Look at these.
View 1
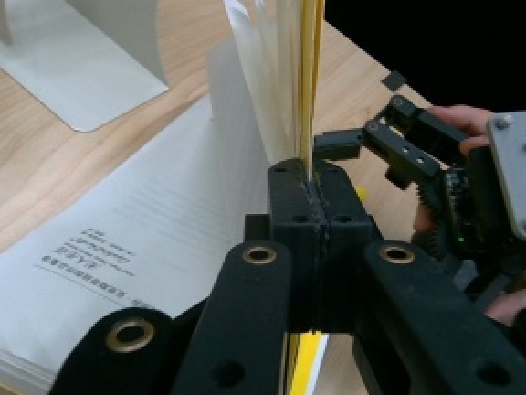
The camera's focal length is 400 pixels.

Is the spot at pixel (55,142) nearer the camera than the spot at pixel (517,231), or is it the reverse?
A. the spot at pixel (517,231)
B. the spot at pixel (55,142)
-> A.
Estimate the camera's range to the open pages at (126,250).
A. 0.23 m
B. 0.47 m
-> A.
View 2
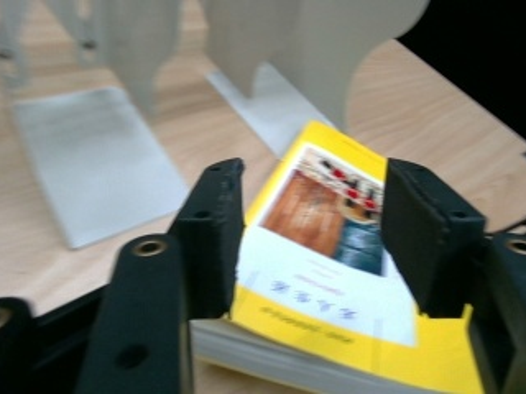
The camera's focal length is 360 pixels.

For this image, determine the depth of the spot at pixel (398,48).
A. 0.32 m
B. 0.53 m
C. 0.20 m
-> B.
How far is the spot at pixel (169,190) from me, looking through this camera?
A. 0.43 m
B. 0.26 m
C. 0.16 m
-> B.
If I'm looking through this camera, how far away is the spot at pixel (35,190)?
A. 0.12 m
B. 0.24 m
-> B.
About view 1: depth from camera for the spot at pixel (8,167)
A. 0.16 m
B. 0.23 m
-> B.
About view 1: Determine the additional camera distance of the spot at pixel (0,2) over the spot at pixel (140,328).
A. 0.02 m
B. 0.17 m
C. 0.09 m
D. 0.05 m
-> B.
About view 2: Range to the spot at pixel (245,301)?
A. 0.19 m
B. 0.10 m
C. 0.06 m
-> A.
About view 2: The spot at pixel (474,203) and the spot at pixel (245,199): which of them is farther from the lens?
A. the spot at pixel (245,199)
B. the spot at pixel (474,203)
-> B.
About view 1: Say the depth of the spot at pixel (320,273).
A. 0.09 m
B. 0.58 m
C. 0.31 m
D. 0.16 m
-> A.
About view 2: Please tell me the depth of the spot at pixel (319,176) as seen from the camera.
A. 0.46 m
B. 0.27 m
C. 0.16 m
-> B.
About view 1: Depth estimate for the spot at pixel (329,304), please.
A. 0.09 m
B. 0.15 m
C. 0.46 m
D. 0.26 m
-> A.
